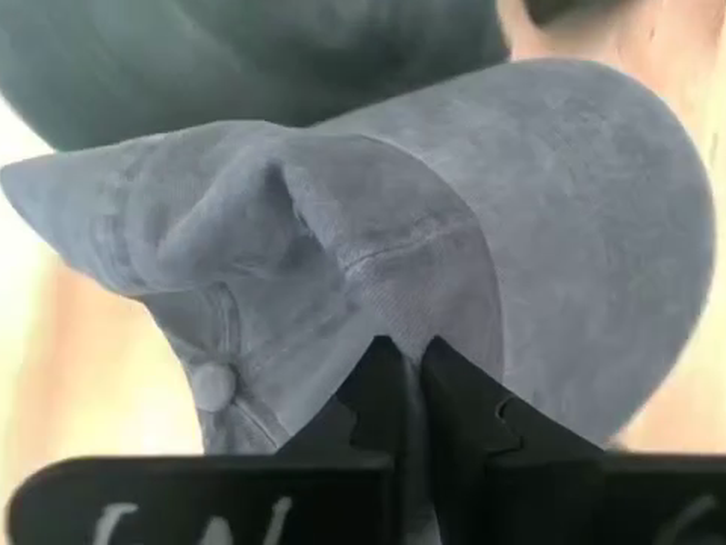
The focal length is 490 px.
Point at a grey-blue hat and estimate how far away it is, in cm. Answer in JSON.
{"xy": [528, 212], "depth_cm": 12.8}
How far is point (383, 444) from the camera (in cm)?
6.2
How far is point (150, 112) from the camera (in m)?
0.207
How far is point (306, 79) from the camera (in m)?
0.212
